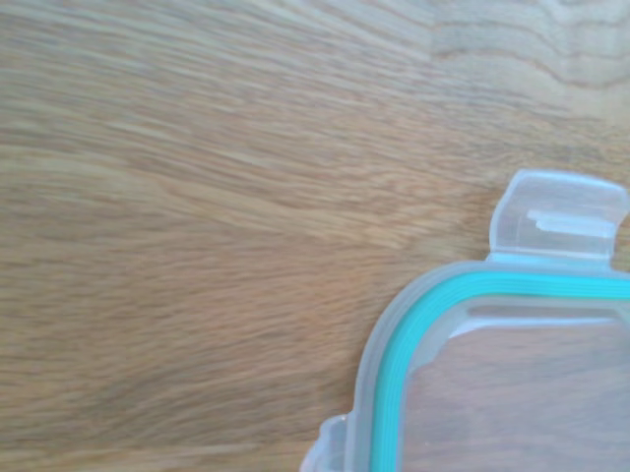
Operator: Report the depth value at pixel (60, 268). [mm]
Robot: Around 119 mm.
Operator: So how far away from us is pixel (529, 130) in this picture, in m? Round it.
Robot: Around 0.18 m.
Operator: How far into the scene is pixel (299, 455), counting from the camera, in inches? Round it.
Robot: Around 6 in.
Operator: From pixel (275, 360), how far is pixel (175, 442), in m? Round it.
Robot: Around 0.03 m.
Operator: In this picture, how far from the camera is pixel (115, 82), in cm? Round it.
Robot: Around 12 cm.
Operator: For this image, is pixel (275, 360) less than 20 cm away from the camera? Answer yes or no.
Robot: Yes.
